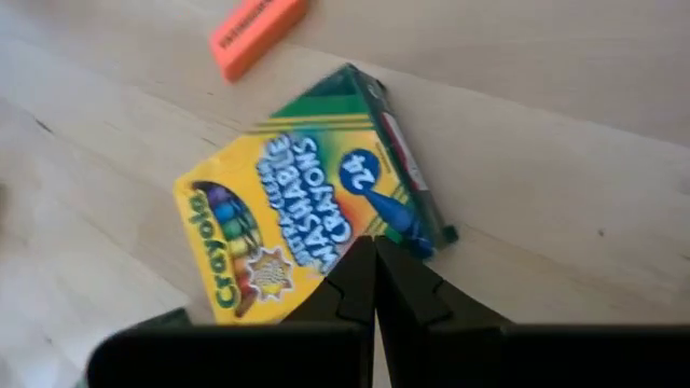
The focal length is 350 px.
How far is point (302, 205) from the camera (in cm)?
12.5
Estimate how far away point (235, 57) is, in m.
0.163
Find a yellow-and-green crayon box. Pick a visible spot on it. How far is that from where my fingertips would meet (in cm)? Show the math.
Where the fingertips would meet: at (377, 250), depth ≈ 10.9 cm
Yellow-and-green crayon box: at (313, 183), depth ≈ 12.4 cm
Forward = object depth - fingertip depth = 12.4 - 10.9 = 1.5 cm
Right of the fingertips ≈ -2.1 cm
Down from the fingertips ≈ -2.1 cm
Total distance = sqrt(forward^2 + right^2 + down^2) = sqrt(1.5^2 + (-2.1)^2 + (-2.1)^2) = 3.3 cm
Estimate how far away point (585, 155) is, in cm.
11.1
